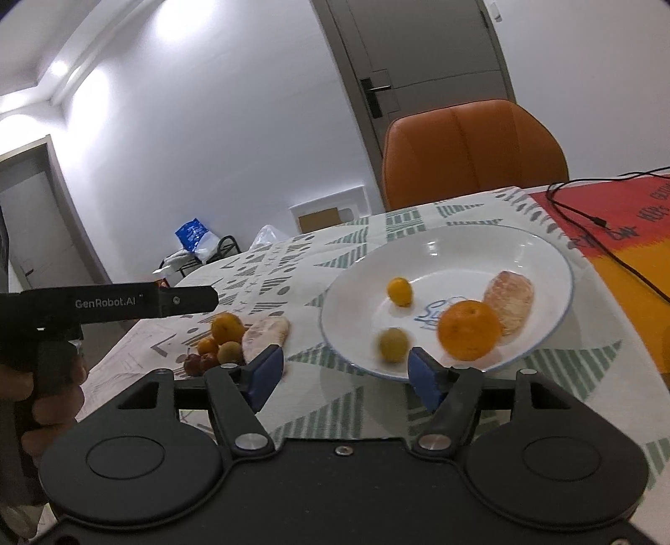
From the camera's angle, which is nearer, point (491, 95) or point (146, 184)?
point (491, 95)

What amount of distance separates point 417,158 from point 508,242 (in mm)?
495

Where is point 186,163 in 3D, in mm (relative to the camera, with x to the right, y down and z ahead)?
(-1056, -757, 1801)

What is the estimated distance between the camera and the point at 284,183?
70.33 inches

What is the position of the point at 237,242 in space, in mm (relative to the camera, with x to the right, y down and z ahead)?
(-725, -235, 2028)

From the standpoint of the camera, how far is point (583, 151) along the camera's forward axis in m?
0.858

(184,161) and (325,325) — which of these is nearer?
(325,325)

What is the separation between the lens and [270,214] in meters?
1.897

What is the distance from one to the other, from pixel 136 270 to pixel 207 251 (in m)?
1.051

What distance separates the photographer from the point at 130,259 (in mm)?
2272

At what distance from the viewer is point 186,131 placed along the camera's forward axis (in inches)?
66.61

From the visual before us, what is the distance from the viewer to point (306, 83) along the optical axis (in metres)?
1.474

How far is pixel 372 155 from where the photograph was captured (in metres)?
1.627

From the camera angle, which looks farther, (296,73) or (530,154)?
(296,73)

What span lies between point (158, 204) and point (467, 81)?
2.188m

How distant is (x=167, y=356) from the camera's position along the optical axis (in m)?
0.349

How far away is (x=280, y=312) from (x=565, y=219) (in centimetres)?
38.5
